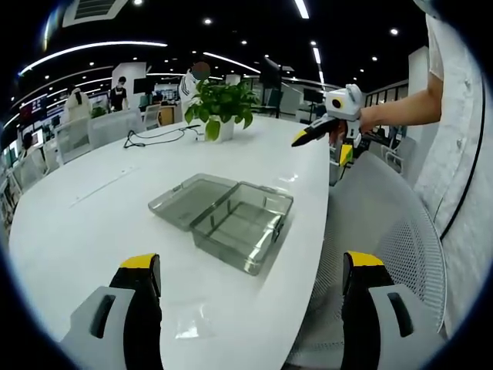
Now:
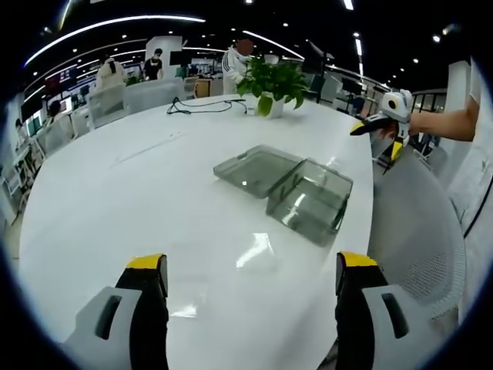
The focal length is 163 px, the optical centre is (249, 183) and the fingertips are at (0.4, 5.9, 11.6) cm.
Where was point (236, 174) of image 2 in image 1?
[170, 208]
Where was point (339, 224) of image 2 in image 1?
[275, 248]
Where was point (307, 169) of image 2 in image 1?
[244, 192]
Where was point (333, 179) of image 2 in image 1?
[272, 199]
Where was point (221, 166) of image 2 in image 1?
[155, 202]
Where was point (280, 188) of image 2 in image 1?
[208, 218]
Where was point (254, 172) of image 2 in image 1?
[188, 203]
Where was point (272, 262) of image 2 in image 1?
[198, 297]
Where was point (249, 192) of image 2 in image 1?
[177, 226]
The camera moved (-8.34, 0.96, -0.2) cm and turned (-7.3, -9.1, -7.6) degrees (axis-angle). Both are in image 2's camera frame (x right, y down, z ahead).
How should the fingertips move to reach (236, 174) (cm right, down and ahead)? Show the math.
In image 1: (170, 208)
Lens distortion: too large to triangulate
Estimated depth ≈ 29.4 cm
Right of the camera ≈ -2.5 cm
Down from the camera ≈ -1.7 cm
From the fingertips = (right, down, depth) - fingertips = (-2.5, -1.7, 29.4) - (0.4, 5.9, 11.6) = (-2.9, -7.6, 17.8) cm
Between the fingers? no
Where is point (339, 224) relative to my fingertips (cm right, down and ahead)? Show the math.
In image 1: (275, 248)
Lens distortion: too large to triangulate
Estimated depth ≈ 19.5 cm
Right of the camera ≈ 12.3 cm
Down from the camera ≈ 5.6 cm
From the fingertips = (right, down, depth) - fingertips = (12.3, 5.6, 19.5) - (0.4, 5.9, 11.6) = (11.9, -0.3, 7.9) cm
Between the fingers? no
